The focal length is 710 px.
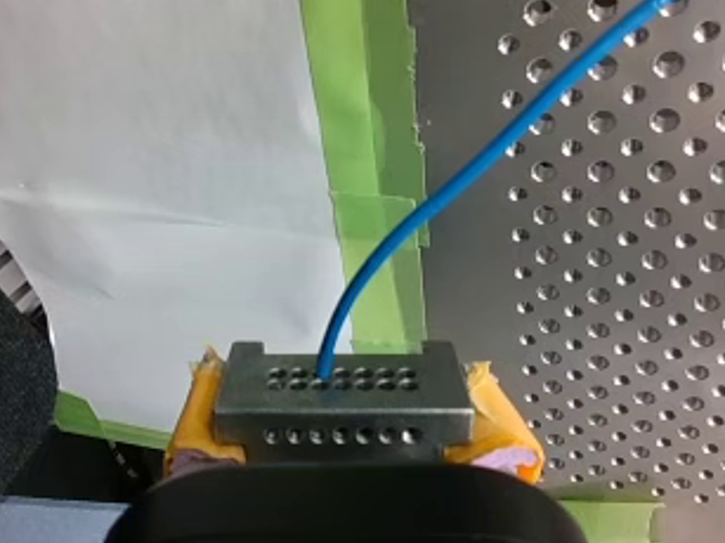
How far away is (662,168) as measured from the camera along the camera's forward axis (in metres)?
0.263

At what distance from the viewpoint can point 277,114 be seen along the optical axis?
0.301m

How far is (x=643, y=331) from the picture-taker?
312 millimetres

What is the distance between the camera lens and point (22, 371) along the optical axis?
0.507 meters

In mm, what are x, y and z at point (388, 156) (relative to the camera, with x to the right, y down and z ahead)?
(11, -47, 294)

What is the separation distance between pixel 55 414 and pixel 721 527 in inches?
17.76

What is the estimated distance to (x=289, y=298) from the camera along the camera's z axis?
1.225ft

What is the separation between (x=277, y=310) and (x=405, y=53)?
0.168m

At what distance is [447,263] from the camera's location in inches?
12.58

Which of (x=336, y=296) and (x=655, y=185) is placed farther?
(x=336, y=296)

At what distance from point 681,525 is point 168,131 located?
333 millimetres

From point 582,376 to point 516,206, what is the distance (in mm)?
101

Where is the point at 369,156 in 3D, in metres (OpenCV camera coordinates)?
(0.003, -0.048, 0.297)

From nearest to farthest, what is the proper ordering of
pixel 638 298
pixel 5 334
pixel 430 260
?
pixel 638 298 → pixel 430 260 → pixel 5 334

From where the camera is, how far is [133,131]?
34.4 centimetres

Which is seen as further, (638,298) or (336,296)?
(336,296)

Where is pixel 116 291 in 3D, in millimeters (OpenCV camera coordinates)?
(-154, 13, 440)

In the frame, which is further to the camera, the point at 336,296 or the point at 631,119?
the point at 336,296

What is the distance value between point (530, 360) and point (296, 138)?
15.1cm

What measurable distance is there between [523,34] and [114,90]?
191 millimetres

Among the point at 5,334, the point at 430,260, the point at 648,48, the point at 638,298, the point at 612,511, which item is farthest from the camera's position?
the point at 5,334

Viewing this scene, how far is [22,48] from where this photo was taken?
13.27 inches

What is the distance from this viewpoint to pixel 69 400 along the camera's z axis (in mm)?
536
